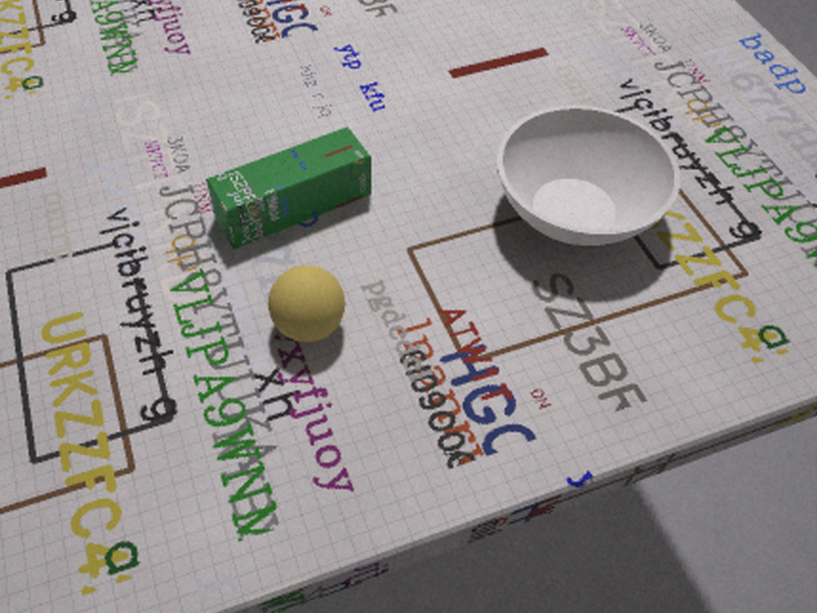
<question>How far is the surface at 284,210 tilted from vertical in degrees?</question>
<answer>0</answer>
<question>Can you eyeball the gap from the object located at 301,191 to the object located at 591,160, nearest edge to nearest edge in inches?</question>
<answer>3</answer>
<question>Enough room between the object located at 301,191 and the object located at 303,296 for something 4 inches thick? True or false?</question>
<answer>false</answer>
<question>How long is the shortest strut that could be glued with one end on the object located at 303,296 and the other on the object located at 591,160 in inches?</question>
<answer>4</answer>
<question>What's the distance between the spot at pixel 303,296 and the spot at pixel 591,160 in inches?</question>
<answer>8</answer>
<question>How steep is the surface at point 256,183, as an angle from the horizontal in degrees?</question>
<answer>0</answer>
